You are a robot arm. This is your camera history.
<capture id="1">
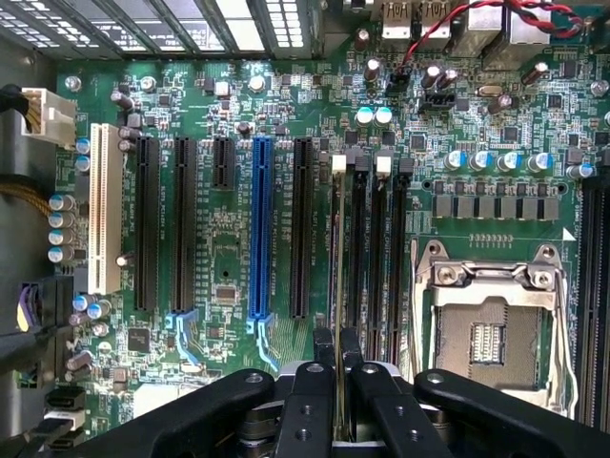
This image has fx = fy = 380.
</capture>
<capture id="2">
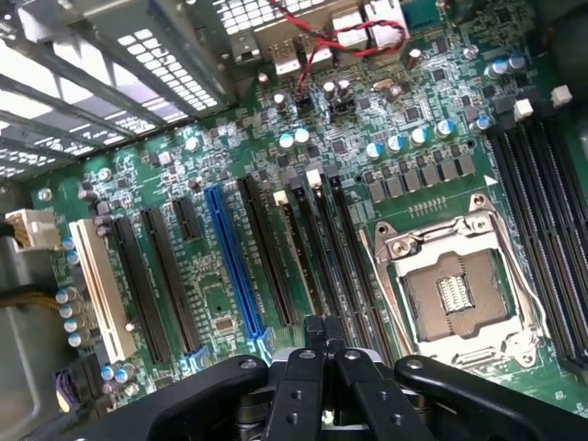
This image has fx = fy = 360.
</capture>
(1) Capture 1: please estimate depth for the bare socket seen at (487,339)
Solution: Around 0.187 m
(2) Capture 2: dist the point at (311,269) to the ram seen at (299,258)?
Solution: Around 0.010 m
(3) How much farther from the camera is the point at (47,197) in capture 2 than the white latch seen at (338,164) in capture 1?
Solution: 0.050 m
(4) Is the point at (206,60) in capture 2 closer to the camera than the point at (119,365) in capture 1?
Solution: Yes
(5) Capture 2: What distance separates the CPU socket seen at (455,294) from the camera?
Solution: Around 0.204 m
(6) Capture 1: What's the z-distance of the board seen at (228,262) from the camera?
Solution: Around 0.197 m
